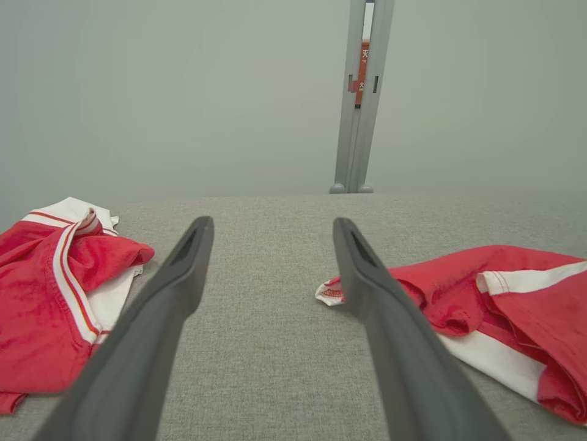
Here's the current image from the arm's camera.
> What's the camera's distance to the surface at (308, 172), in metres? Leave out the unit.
0.755
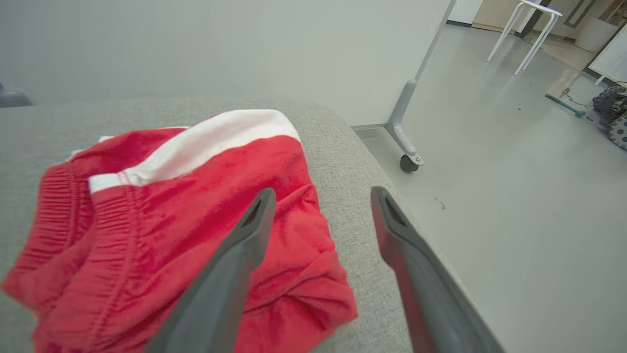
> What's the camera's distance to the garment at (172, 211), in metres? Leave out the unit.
0.127
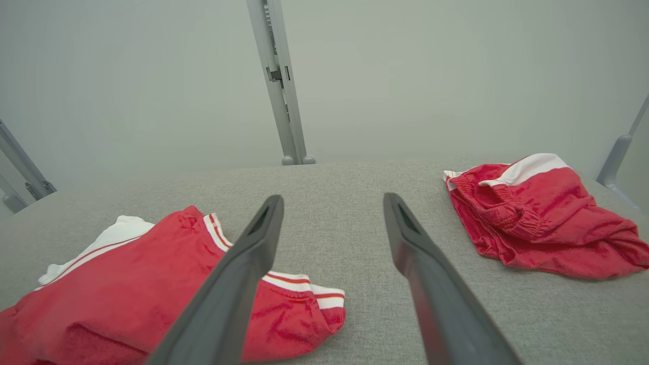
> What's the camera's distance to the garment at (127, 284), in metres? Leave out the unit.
0.200
